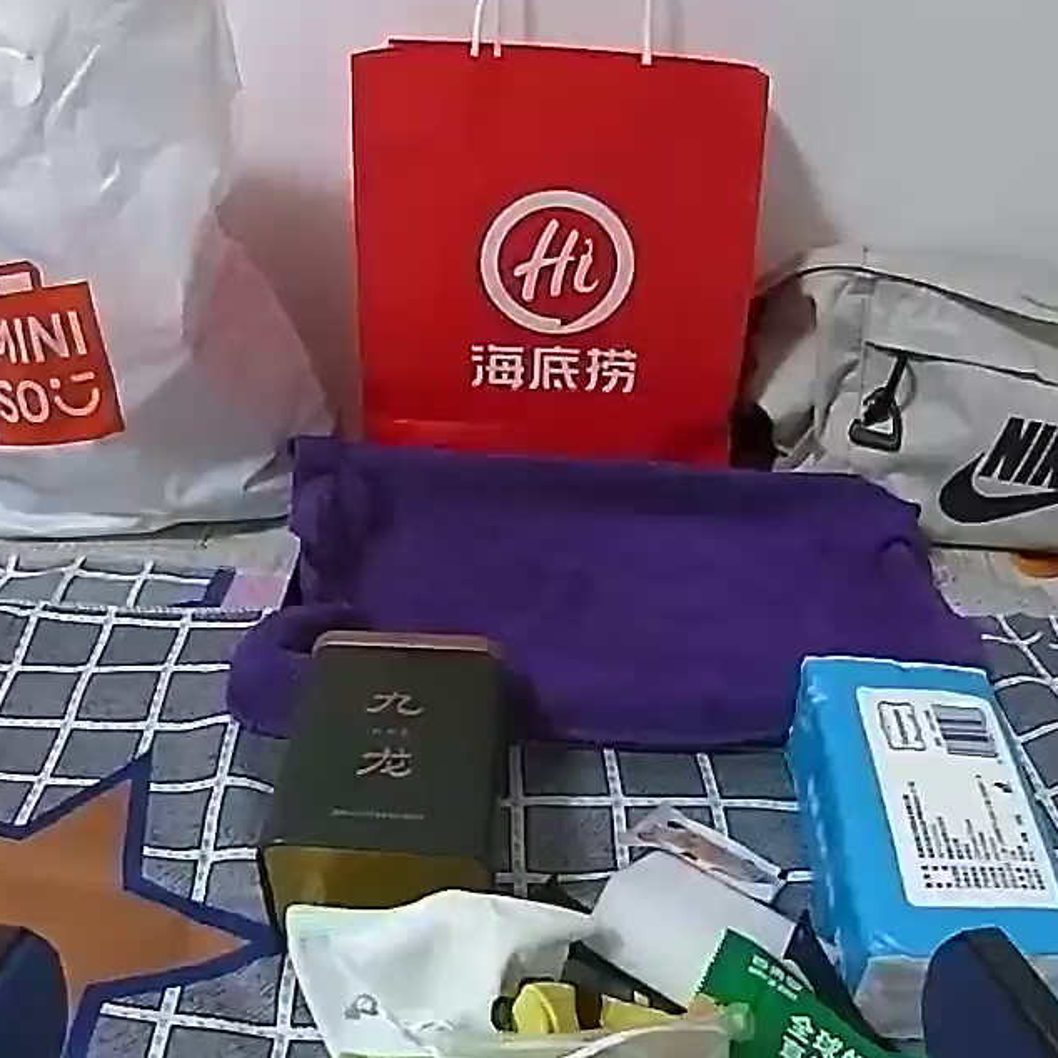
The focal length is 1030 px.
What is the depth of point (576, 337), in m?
0.573
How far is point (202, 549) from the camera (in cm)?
57.8
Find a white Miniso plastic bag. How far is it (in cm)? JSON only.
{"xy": [65, 271], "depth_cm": 45.6}
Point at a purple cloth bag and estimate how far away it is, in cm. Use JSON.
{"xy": [616, 596], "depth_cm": 55.2}
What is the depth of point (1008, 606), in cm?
57.4
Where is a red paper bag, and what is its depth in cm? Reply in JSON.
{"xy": [558, 254], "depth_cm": 54.4}
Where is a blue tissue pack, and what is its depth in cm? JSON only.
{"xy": [942, 821], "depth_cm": 35.0}
